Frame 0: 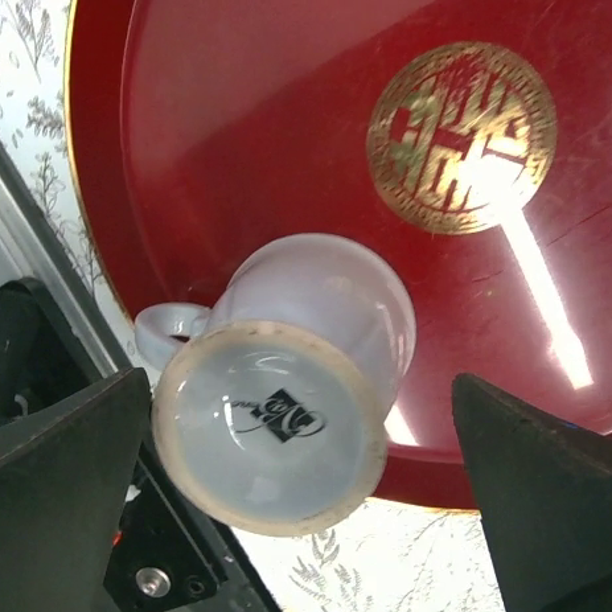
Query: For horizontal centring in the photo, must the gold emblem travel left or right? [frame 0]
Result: Left
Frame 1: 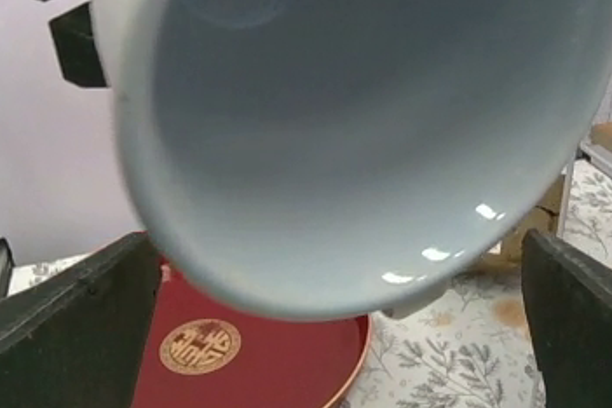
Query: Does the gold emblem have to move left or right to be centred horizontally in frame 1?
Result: Right
